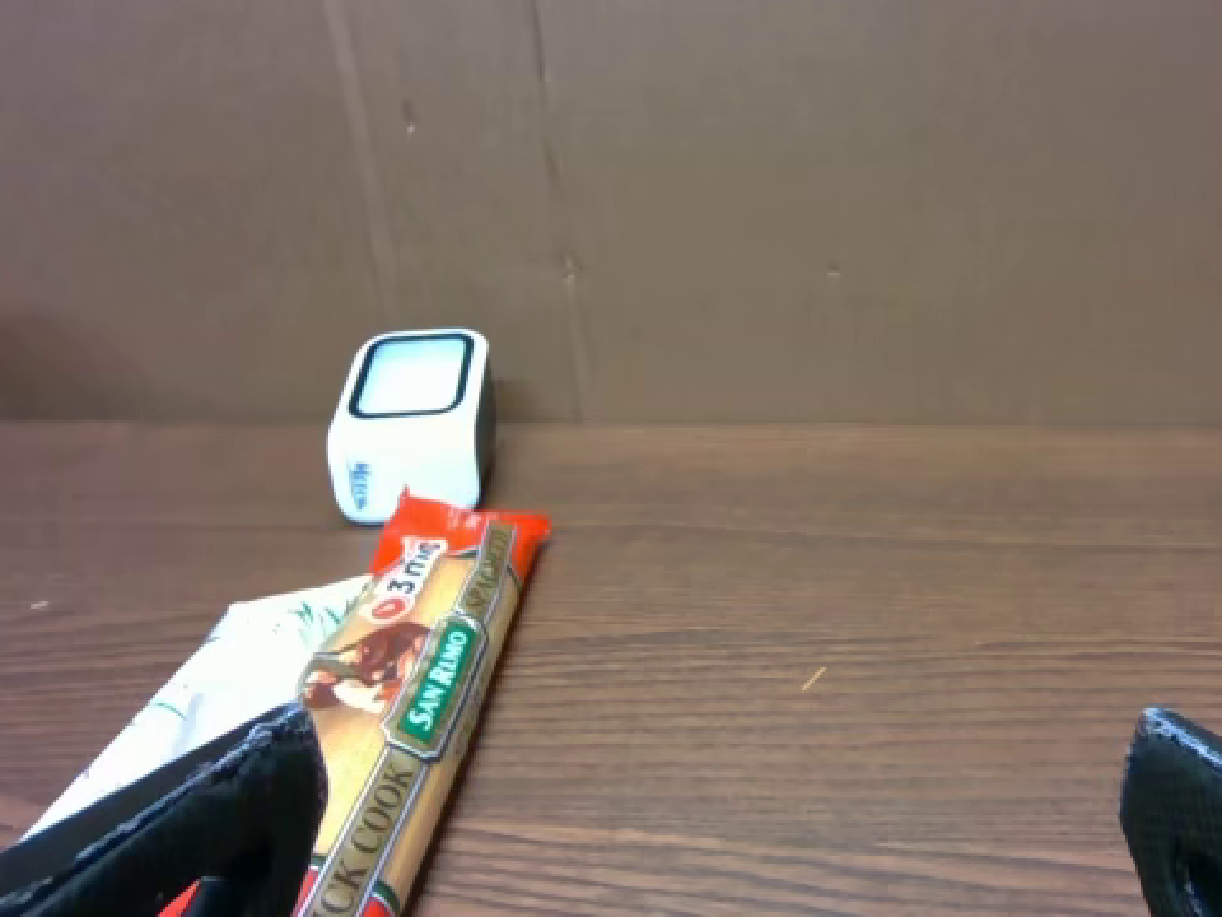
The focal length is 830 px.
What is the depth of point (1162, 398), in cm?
61.9
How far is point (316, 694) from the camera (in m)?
0.320
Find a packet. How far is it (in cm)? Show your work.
Location: (400, 671)
Endpoints: (306, 672), (469, 732)
Apparent size = sqrt((469 - 306)^2 + (732 - 672)^2) = 174 px
Actual size ≈ 7.2 cm
Distance = focal length * actual size / apparent size = 830 * 7.2 / 174 = 34.3 cm
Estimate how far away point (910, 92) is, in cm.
54.1
